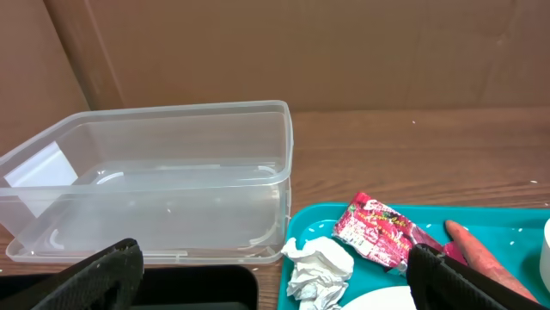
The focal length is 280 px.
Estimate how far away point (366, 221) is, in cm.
29.8
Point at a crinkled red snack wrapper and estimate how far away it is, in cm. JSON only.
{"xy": [373, 227], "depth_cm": 29.2}
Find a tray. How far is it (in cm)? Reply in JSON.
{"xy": [507, 228], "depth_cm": 30.2}
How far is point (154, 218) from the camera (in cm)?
27.2
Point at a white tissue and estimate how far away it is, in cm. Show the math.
Pixel: (323, 262)
Edge pixels: (292, 273), (351, 273)
Size in the image = 351 - 292 = 59 px
True size ≈ 5.1 cm
Depth = focal length · true size / size in the image = 280 · 5.1 / 59 = 24.2 cm
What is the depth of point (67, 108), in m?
0.665
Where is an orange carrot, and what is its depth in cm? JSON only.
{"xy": [482, 261], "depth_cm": 24.8}
